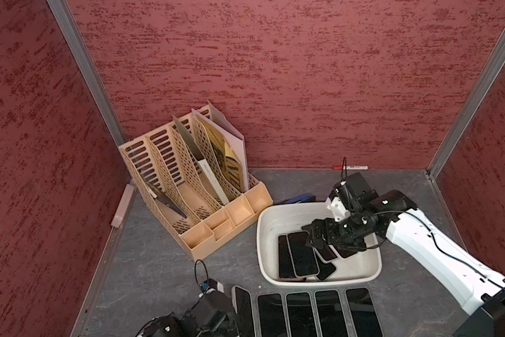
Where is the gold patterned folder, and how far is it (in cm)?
(231, 155), 92.7 cm
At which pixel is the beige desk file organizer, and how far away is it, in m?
(185, 166), 1.074 m
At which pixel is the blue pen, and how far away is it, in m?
(306, 197), 1.124 m
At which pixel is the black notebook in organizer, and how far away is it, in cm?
(162, 196), 112.5 cm
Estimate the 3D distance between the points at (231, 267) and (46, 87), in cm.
68.4
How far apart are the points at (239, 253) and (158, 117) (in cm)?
54.7
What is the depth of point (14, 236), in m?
0.68
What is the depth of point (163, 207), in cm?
97.3
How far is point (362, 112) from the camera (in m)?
1.07
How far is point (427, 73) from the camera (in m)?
0.96
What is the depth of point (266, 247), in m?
1.01
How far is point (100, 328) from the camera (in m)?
0.85
